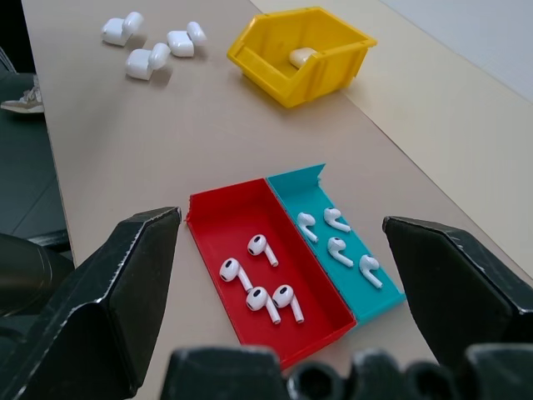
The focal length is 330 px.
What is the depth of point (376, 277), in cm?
28.2
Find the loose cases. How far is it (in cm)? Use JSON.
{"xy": [140, 64], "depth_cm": 39.6}
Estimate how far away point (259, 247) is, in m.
0.28
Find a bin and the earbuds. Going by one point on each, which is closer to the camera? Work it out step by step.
Bin: pixel (291, 79), depth: about 40.1 cm
Earbuds: pixel (257, 291), depth: about 25.1 cm
Depths: 25.1 < 40.1
Closer: earbuds
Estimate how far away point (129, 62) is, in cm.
39.8
